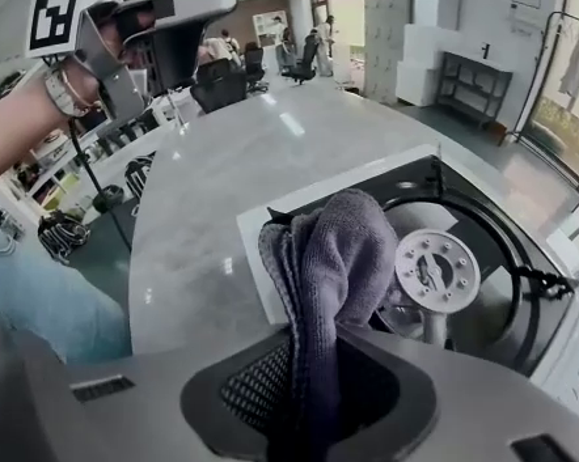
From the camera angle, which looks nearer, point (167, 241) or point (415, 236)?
point (415, 236)

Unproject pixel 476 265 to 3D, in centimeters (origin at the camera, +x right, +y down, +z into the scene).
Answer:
(13.6, 2.6, 10.8)

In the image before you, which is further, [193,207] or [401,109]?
[401,109]

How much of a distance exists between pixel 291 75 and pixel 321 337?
4.212 meters

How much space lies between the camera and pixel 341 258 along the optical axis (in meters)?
0.090

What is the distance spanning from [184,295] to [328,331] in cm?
22.1

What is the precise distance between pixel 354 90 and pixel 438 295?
3827mm

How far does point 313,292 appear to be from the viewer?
8.6 cm

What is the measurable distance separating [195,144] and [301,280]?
554mm

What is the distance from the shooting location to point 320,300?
85mm

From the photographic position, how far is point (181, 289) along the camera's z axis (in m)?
0.246

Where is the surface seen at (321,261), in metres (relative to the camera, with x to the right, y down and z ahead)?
(0.014, 0.014, 0.087)

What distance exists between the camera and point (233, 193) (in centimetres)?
34.0

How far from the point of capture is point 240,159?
0.405m

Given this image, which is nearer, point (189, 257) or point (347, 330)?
point (347, 330)

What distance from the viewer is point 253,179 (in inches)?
13.78

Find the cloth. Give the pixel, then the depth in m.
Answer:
(328, 274), 0.087 m

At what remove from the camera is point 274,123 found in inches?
19.02
